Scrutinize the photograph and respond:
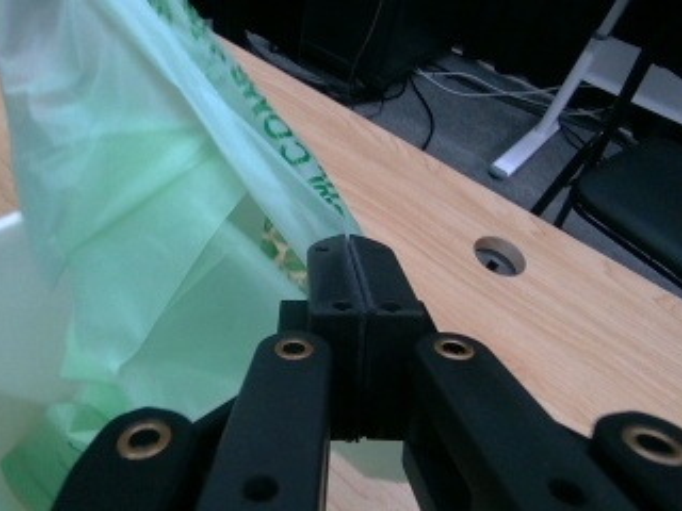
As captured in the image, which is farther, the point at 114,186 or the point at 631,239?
the point at 631,239

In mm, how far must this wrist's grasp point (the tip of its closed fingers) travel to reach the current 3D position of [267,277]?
20

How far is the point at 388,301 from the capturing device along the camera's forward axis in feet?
0.269

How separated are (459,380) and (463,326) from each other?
0.335 metres

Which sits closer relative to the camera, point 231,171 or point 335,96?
point 231,171

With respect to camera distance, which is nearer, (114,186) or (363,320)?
(363,320)

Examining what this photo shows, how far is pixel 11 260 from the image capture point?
7.03 inches

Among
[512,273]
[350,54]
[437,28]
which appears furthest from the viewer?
[437,28]

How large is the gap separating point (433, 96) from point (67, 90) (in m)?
1.935

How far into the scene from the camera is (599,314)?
42.9 centimetres

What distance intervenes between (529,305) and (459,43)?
203.0 cm

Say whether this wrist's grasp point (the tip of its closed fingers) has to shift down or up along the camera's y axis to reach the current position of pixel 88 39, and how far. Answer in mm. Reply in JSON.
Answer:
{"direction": "up", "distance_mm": 68}

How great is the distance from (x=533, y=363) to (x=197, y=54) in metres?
0.346

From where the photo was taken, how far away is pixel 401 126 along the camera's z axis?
1.730 metres

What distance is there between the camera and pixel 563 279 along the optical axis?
1.471ft

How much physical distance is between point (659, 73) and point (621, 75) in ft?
0.332

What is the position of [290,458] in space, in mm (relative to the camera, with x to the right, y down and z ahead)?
(-5, 22, 50)

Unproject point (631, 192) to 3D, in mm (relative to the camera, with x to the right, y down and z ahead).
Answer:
(528, -115, 890)

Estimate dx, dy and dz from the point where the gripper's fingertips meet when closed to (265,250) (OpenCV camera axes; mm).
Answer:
(-19, -8, 8)

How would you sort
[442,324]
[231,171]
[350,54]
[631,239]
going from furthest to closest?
[350,54], [631,239], [442,324], [231,171]

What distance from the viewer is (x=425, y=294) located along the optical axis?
0.401 metres

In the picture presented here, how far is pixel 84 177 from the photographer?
0.129 m

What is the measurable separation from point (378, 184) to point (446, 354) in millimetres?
425

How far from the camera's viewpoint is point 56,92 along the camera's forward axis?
0.129m

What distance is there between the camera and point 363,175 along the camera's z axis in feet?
1.611

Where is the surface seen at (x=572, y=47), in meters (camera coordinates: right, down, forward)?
(0.910, -0.823, 1.908)

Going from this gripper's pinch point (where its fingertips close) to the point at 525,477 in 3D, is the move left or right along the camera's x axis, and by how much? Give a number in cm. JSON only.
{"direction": "right", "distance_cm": 2.0}
